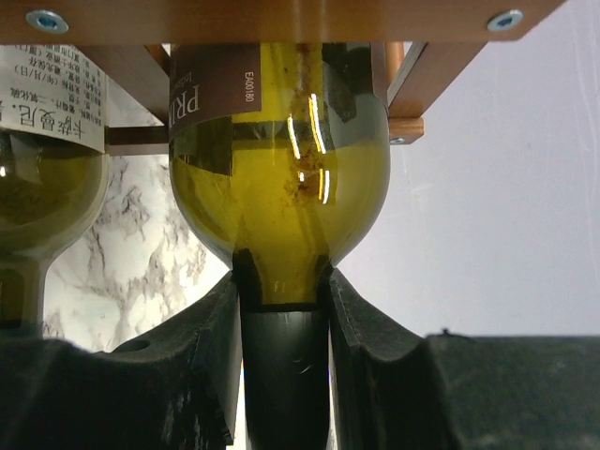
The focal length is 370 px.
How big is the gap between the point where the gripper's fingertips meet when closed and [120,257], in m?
0.141

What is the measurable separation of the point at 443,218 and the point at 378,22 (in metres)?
0.231

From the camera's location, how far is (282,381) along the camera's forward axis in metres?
0.111

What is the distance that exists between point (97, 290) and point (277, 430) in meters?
0.164

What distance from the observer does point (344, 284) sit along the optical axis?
0.121 metres

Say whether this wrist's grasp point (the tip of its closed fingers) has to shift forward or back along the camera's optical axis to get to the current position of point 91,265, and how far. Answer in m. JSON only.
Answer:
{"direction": "forward", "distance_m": 0.073}

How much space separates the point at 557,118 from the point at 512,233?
81mm

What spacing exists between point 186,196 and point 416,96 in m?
0.099

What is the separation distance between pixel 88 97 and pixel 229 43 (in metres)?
0.060

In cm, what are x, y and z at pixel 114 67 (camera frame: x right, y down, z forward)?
(-5.8, -4.9, 11.2)

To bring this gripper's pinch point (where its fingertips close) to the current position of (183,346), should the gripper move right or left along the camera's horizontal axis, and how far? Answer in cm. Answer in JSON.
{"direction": "left", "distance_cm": 1.8}

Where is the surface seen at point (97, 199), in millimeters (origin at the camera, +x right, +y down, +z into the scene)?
(-78, -11, 137)

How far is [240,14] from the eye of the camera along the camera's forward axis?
3.27 inches

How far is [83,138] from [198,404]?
9.6cm

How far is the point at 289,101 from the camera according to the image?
101 millimetres

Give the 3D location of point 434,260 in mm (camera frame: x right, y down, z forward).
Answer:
(109, 27, 304)

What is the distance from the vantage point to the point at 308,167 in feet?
0.341

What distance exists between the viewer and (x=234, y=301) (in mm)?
112

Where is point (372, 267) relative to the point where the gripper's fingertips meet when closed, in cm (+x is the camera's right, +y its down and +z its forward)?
(7.1, 1.8, 19.5)

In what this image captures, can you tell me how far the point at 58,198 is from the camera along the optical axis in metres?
0.122

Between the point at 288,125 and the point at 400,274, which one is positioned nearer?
the point at 288,125

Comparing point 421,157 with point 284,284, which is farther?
point 421,157

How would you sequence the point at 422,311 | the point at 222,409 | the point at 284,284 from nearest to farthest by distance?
1. the point at 222,409
2. the point at 284,284
3. the point at 422,311

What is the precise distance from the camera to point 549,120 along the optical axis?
237 mm

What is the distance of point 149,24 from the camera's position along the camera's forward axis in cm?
8.5

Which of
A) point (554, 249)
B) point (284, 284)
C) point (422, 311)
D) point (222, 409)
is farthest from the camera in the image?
point (422, 311)
